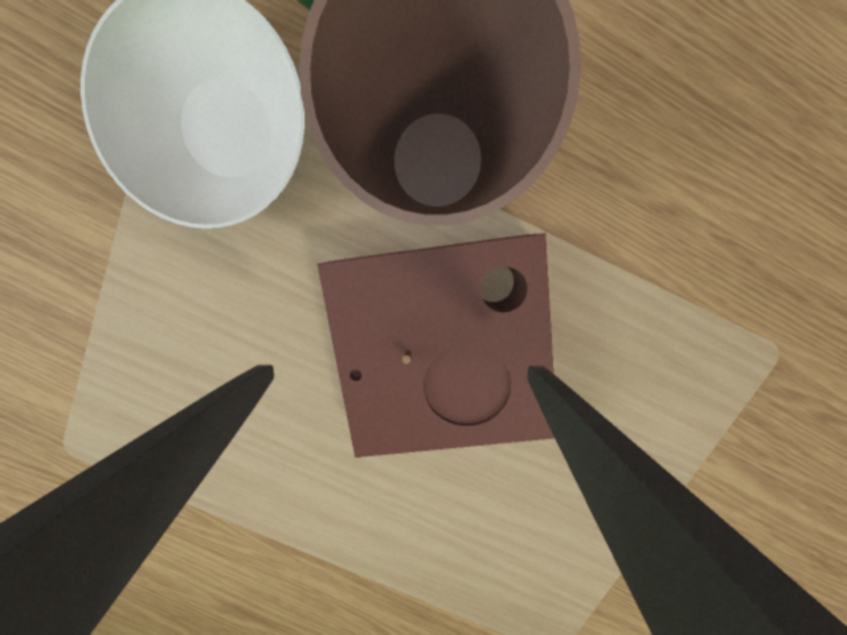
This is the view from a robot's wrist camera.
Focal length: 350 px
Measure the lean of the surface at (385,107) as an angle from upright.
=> ~6°
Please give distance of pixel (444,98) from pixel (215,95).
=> ~0.126 m
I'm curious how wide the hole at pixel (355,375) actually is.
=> ~0.007 m
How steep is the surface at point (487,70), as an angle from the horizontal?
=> ~83°
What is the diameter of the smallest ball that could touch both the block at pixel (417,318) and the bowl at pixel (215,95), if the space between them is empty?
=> ~0.037 m
